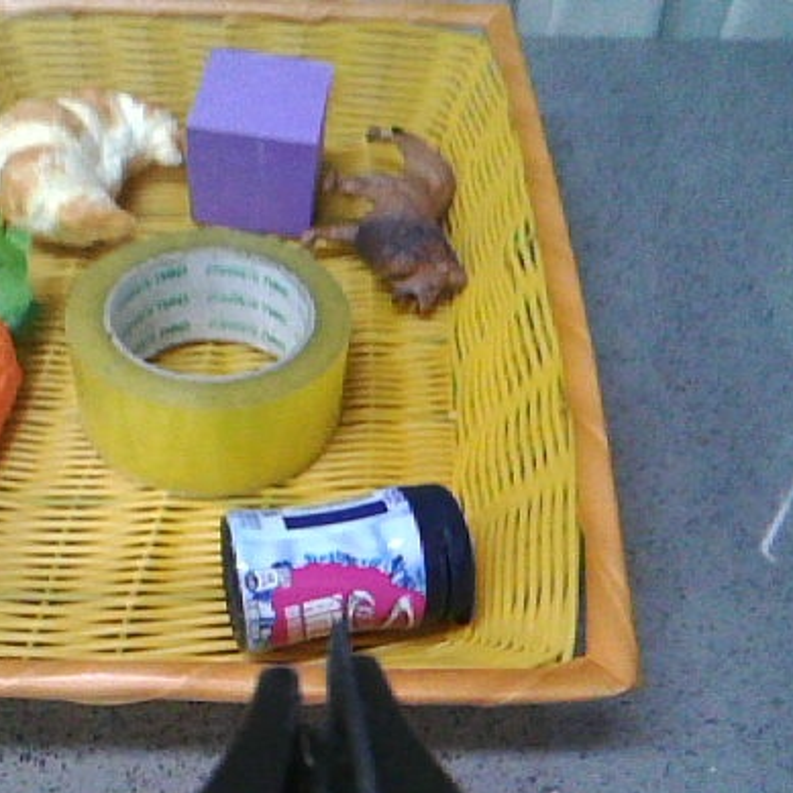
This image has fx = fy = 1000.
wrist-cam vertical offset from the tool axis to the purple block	Up: 5.9 cm
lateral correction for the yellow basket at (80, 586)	Left: 8.5 cm
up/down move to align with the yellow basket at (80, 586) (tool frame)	Down: 9.6 cm
